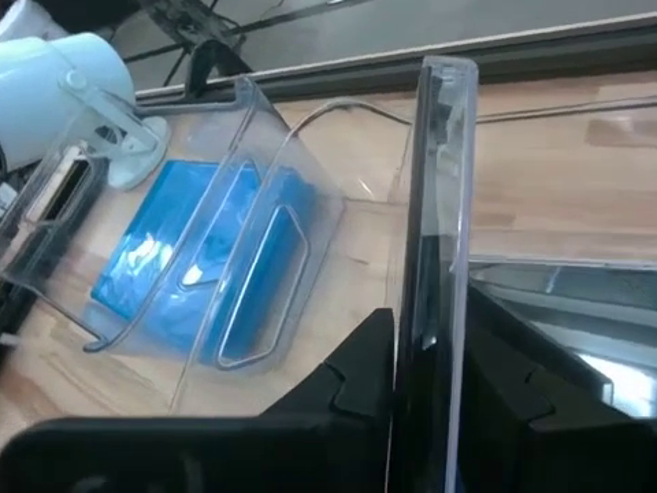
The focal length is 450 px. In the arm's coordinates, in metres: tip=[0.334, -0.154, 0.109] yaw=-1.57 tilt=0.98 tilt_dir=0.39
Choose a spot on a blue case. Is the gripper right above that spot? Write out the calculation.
Blue case: pixel (141, 258)
Going straight down, the gripper lands at: (530, 409)
Gap right in the image: about -0.272 m
Gap up in the image: about 0.131 m
Image right, in the arm's axes = (cos(yaw), sin(yaw)) = (cos(-1.57), sin(-1.57)) = (0.001, -1.000)
Image up, in the arm's axes = (-sin(yaw), cos(yaw)) = (1.000, 0.001)
Move = gap right * image right + gap up * image up = -0.272 * (0.001, -1.000) + 0.131 * (1.000, 0.001) = (0.131, 0.272) m
Target = tip + move = (0.334, -0.154) + (0.131, 0.272) = (0.465, 0.118) m
Distance to move = sqrt(0.131^2 + 0.272^2) = 0.302 m
Lined up (within 0.02 m)? 0.302 >= 0.02, so no
